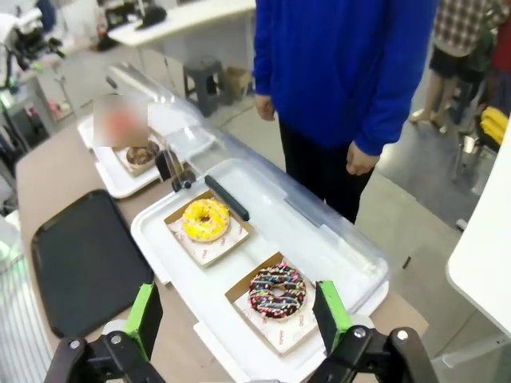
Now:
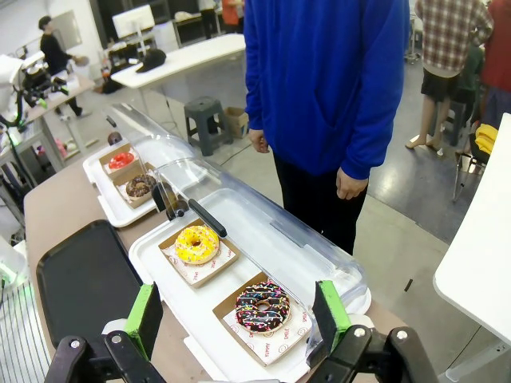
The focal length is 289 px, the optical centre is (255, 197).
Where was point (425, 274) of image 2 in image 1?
[424, 252]
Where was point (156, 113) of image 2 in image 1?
[153, 72]
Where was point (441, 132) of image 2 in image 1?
[445, 110]
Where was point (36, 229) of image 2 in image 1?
[30, 199]
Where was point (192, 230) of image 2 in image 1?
[200, 205]
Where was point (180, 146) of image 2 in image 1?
[186, 110]
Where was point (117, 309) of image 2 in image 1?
[120, 290]
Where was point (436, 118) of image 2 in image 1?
[442, 95]
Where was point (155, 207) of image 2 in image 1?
[158, 177]
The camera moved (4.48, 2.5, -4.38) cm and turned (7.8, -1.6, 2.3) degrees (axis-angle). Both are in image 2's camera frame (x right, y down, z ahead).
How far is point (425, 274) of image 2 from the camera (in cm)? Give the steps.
In image 1: (424, 252)
Lens distortion: too large to triangulate
Depth ≈ 133.5 cm
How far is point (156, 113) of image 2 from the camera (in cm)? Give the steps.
In image 1: (153, 72)
Lens distortion: too large to triangulate
Depth ≈ 327.4 cm
